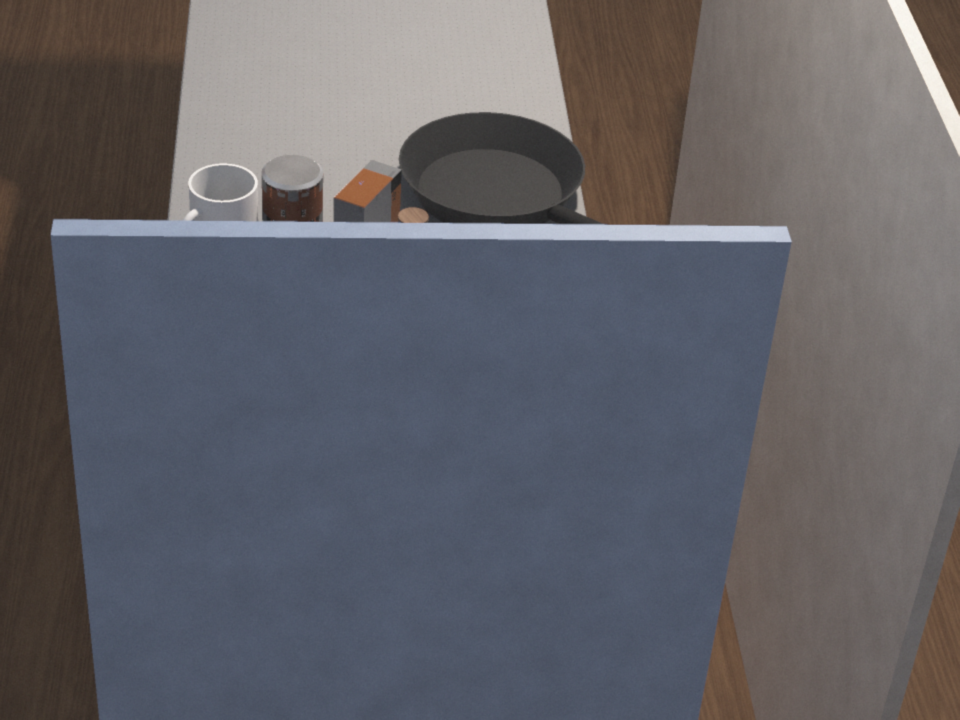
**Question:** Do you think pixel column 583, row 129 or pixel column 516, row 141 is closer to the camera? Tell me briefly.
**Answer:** Pixel column 516, row 141, I think.

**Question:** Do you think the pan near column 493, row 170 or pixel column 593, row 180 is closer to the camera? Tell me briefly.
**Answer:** The pan near column 493, row 170, I think.

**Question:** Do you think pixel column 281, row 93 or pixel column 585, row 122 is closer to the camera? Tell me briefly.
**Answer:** Pixel column 281, row 93, I think.

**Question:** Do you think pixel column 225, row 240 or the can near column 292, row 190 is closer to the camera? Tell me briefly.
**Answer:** Pixel column 225, row 240, I think.

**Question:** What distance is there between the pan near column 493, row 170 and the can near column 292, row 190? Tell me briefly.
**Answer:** Roughly 0.34 meters.

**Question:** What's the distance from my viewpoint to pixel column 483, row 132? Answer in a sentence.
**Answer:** It's about 2.59 meters away.

